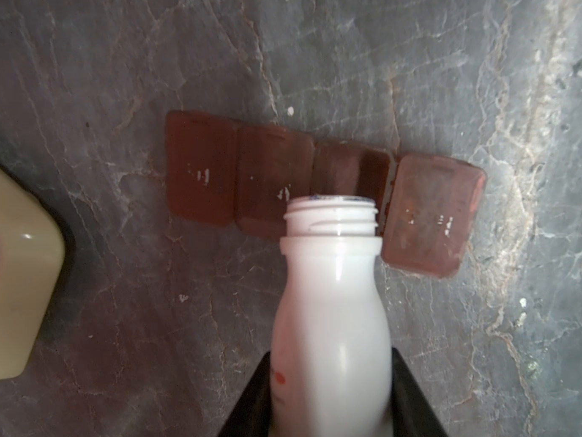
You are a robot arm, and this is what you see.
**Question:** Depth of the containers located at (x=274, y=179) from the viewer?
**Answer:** Approximately 10.5 cm

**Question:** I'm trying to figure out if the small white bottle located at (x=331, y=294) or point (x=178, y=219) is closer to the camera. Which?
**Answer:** The small white bottle located at (x=331, y=294)

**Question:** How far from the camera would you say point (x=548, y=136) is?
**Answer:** Approximately 9.1 cm

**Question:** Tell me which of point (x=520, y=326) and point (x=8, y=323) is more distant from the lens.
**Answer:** Point (x=8, y=323)

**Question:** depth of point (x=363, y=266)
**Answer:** Approximately 7.4 cm

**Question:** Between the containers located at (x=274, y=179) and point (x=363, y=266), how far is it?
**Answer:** Approximately 4.7 cm

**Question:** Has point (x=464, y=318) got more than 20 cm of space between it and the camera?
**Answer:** No

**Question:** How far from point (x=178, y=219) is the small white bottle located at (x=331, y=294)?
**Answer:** Approximately 10.6 cm

